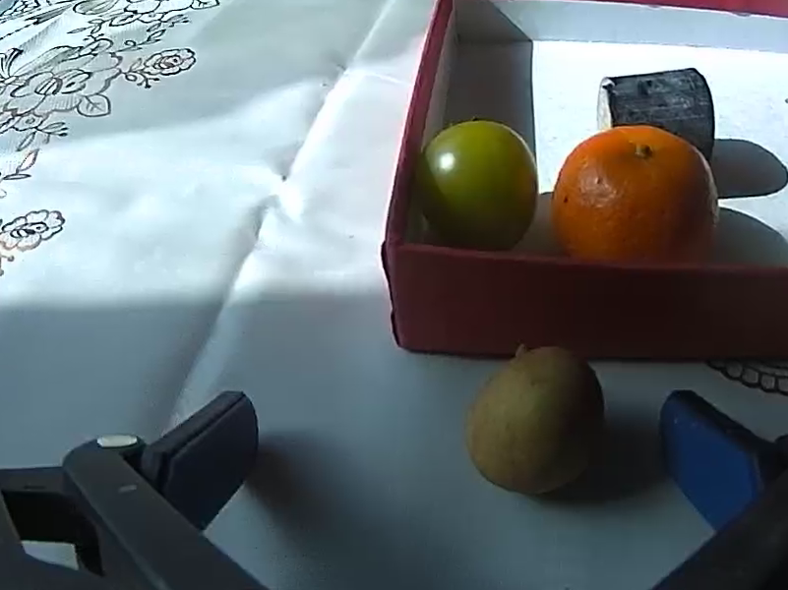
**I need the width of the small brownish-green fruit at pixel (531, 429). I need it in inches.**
Approximately 1.0 inches.

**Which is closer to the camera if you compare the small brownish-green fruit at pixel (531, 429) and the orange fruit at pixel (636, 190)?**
The small brownish-green fruit, by the look of it.

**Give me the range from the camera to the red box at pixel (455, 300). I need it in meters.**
Roughly 0.164 meters.

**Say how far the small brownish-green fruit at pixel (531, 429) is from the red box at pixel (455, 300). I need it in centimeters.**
About 3.9 centimeters.

